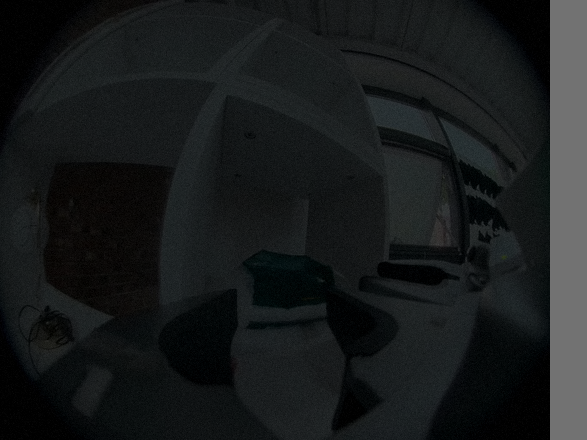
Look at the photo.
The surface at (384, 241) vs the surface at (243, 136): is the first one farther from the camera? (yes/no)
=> yes
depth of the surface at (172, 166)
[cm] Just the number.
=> 25.7
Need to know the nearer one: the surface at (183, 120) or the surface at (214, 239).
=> surface at (183, 120)
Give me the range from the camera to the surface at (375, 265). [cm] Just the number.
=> 17.9
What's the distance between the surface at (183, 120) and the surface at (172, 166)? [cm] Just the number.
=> 19.0
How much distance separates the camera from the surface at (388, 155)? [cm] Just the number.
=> 74.1
